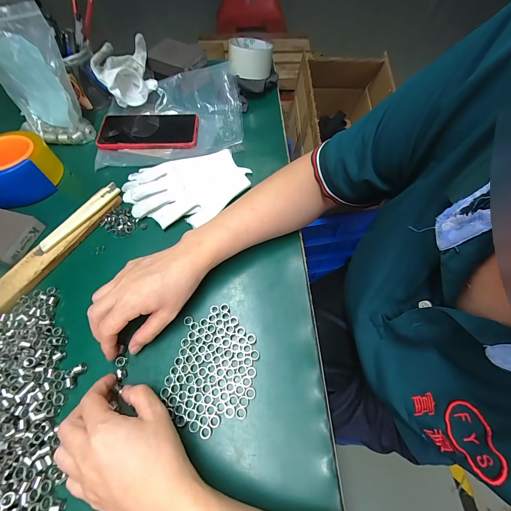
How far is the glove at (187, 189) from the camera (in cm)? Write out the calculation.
Edge pixels: (122, 200), (251, 173)
Real span ≈ 19.6 cm
Span in pixels = √((251 - 122)² + (200 - 173)²) = 132 px
Focal length ≈ 260 px
Distance from the camera = focal length · real span / span in pixels = 260 · 19.6 / 132 = 38.6 cm
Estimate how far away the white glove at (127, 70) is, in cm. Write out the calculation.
Edge pixels: (106, 42), (126, 107)
Real span ≈ 12.3 cm
Span in pixels = √((126 - 106)² + (107 - 42)²) = 68 px
Distance from the camera = focal length · real span / span in pixels = 260 · 12.3 / 68 = 47.0 cm
